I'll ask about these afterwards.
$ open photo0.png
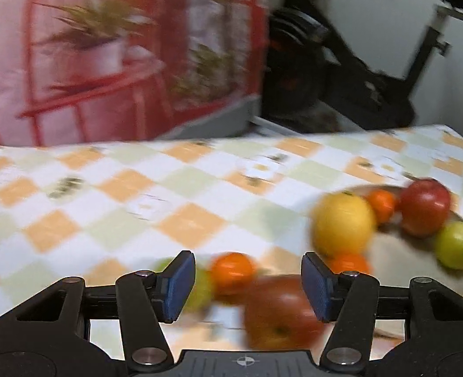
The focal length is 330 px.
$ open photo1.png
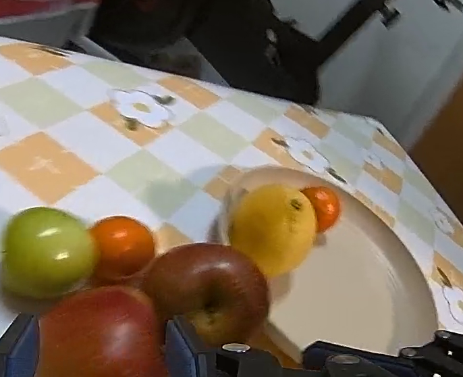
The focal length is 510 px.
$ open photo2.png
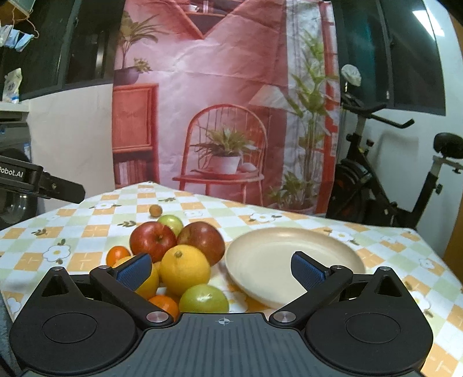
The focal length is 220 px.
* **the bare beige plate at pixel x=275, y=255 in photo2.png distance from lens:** 0.314 m
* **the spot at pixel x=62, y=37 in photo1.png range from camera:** 1.275 m
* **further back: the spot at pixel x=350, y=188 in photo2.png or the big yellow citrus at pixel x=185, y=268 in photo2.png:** the spot at pixel x=350, y=188 in photo2.png
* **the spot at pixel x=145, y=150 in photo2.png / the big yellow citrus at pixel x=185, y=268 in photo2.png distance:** 0.806 m
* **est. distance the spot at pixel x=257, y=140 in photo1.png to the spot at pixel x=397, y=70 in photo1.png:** 1.125 m
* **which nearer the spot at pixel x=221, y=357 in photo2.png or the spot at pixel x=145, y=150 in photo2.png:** the spot at pixel x=221, y=357 in photo2.png
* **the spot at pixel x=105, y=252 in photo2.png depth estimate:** 0.305 m
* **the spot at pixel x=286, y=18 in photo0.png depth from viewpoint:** 1.200 m
